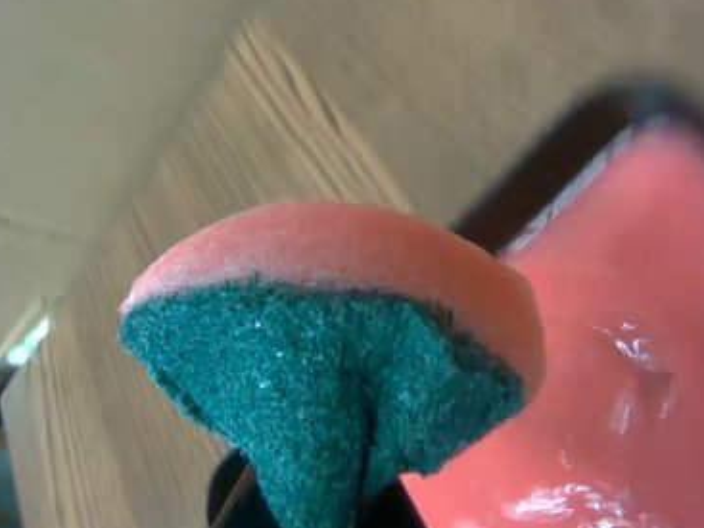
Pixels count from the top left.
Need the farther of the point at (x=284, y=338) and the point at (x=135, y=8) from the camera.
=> The point at (x=135, y=8) lies farther out.
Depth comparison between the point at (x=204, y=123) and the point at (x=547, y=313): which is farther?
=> The point at (x=204, y=123), it's more distant.
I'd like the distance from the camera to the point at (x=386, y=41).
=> Its depth is about 33.2 centimetres.
